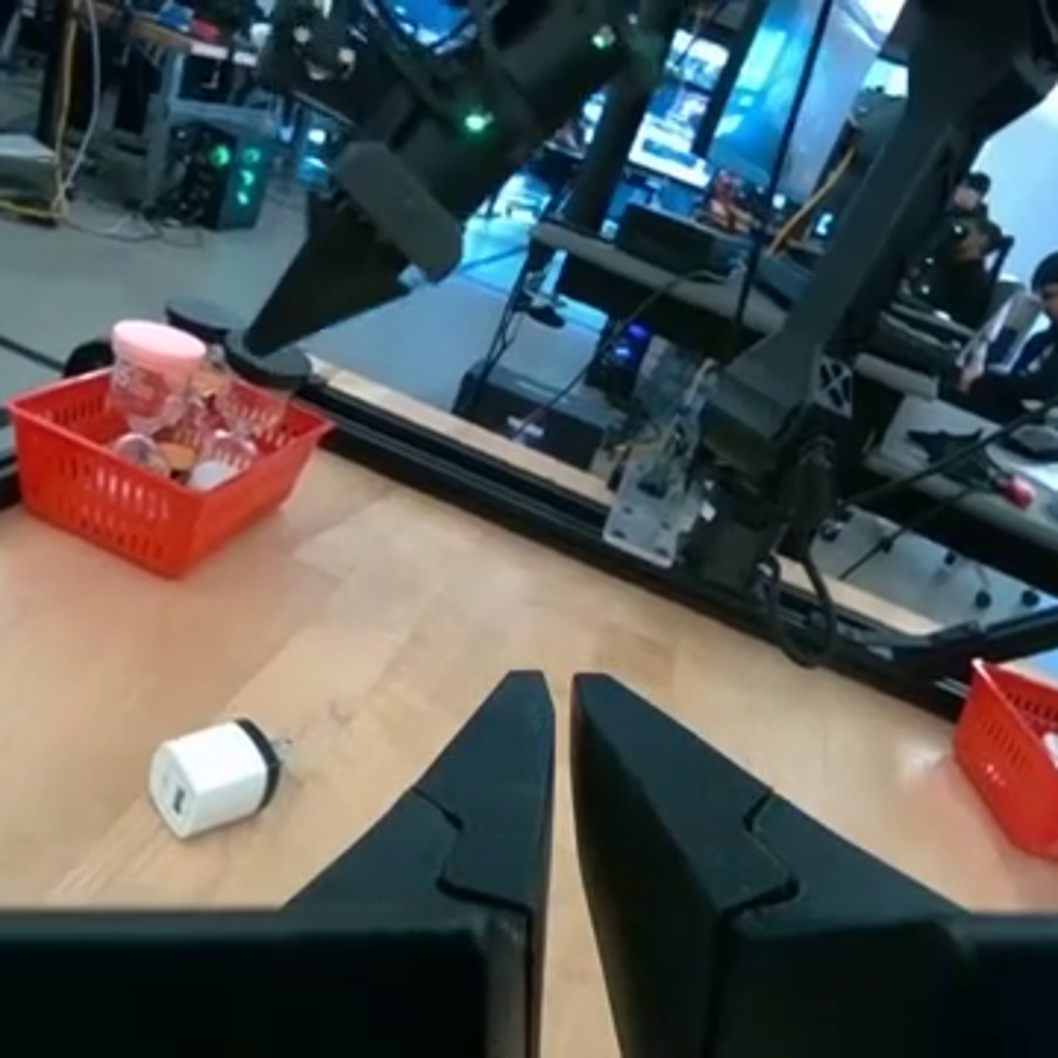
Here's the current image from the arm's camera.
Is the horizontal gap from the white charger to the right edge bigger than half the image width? Yes.
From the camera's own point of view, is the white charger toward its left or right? Left.
